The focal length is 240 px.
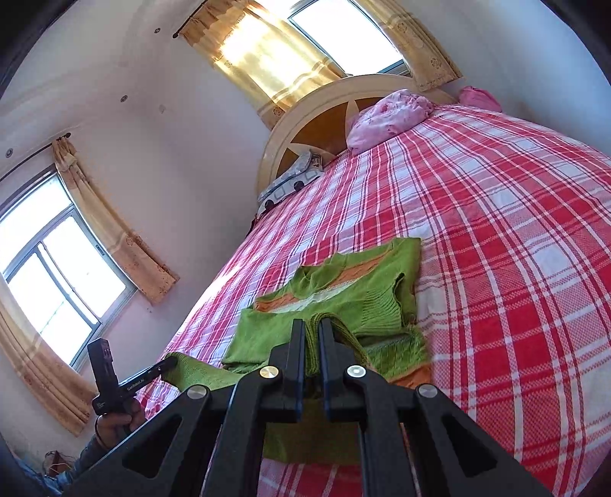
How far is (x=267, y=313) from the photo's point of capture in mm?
480

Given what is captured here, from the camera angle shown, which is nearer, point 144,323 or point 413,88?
point 413,88

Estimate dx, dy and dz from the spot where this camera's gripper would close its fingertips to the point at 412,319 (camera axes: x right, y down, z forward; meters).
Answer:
(0.113, 0.024, 0.104)

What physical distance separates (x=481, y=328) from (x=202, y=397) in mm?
236

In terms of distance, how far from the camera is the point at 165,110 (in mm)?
1745

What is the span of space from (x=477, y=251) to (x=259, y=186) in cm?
201.4

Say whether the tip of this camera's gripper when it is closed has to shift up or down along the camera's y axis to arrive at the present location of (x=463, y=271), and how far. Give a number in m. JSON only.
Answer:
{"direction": "up", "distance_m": 0.026}

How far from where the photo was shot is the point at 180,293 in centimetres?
173.6

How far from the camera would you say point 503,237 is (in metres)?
0.228

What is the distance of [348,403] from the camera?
0.215 feet

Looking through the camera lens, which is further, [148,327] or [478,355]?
[148,327]

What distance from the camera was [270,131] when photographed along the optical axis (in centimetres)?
171.4

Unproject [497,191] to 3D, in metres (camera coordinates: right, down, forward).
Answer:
(0.322, -0.121, 0.286)

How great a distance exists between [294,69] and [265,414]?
1986 millimetres

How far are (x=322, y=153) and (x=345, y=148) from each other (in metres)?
0.179

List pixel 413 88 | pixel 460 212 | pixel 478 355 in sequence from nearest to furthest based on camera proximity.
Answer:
pixel 478 355
pixel 460 212
pixel 413 88

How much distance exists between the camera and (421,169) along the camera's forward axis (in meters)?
0.547

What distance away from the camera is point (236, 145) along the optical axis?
6.159 feet

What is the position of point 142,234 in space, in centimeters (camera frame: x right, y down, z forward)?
(-137.7, -24.3, 160.5)

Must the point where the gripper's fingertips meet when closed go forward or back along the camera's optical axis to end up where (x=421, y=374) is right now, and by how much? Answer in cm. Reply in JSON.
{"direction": "forward", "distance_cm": 5.2}

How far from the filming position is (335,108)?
1.435 metres

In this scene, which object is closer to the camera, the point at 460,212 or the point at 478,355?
the point at 478,355

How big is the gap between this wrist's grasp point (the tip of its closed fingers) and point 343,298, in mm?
218

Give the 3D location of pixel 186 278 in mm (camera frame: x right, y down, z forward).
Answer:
(-1024, 130, 1814)

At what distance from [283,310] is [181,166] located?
2.428 m

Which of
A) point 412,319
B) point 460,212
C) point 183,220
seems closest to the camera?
point 412,319

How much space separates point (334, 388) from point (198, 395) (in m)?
0.047
